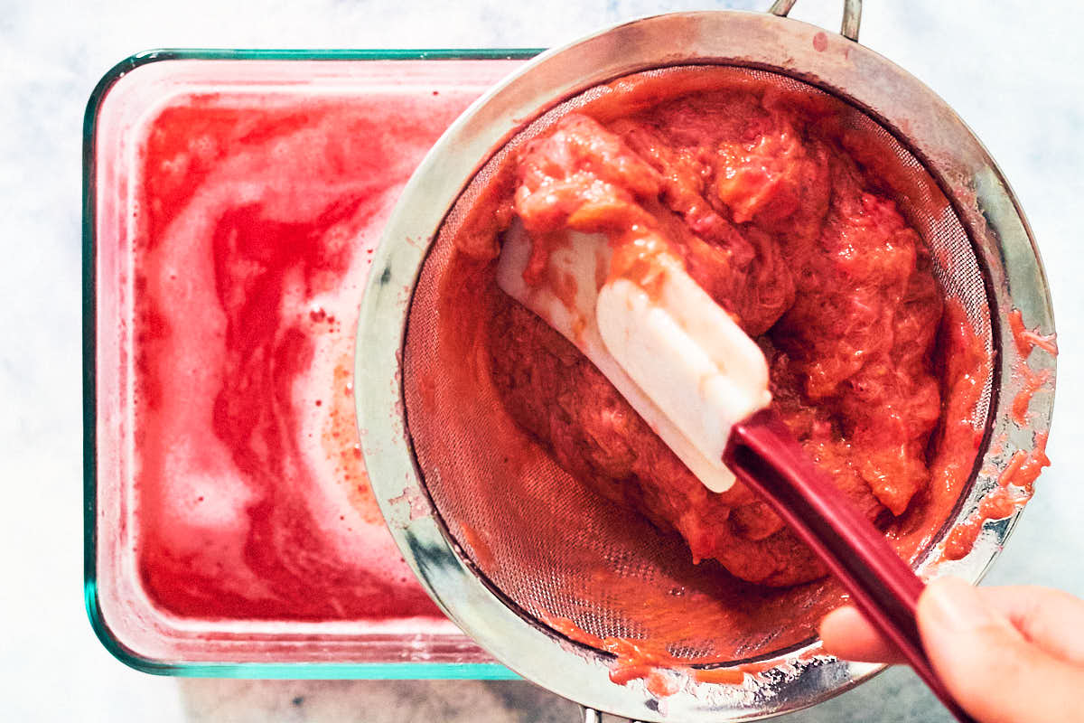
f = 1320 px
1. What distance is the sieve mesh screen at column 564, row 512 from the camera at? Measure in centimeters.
35.2 cm
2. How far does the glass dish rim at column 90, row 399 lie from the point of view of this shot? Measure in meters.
0.366 m
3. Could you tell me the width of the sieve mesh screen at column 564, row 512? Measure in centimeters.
15.0 cm
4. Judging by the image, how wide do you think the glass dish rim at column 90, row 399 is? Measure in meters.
0.172 m
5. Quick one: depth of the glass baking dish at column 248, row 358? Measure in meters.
0.368 m
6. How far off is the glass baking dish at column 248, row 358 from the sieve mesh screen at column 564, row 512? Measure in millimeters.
98 mm
